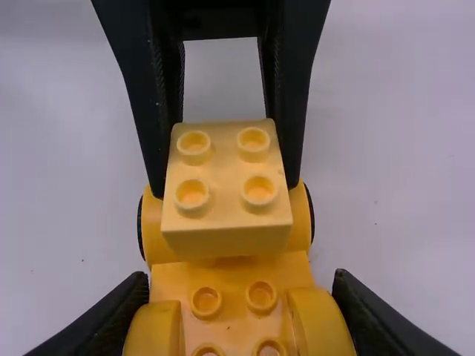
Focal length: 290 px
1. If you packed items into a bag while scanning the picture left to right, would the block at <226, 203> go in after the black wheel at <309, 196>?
no
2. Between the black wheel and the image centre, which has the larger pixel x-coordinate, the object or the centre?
the object
